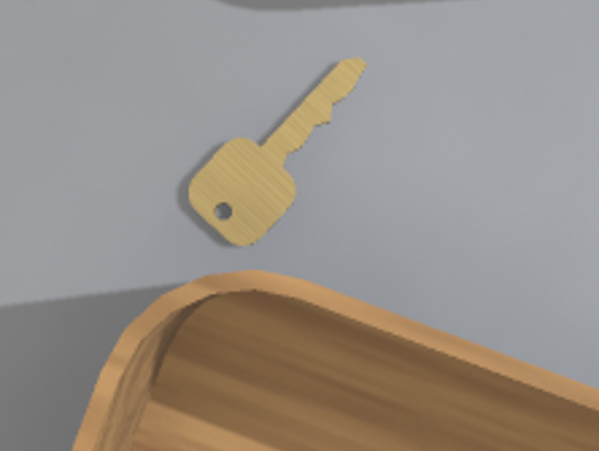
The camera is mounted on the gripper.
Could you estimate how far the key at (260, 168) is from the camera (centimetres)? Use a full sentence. Measured from the camera, the key at (260, 168) is 19.5 centimetres away.
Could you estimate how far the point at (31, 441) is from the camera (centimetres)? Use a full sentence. Measured from the camera, the point at (31, 441) is 19.2 centimetres away.
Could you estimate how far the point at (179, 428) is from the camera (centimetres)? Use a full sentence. Measured from the camera, the point at (179, 428) is 19.0 centimetres away.
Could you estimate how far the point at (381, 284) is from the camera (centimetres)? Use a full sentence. Measured from the camera, the point at (381, 284) is 19.7 centimetres away.
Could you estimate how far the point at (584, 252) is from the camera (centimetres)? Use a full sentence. Measured from the camera, the point at (584, 252) is 19.9 centimetres away.
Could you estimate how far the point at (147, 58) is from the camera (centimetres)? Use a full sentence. Measured from the camera, the point at (147, 58) is 19.8 centimetres away.
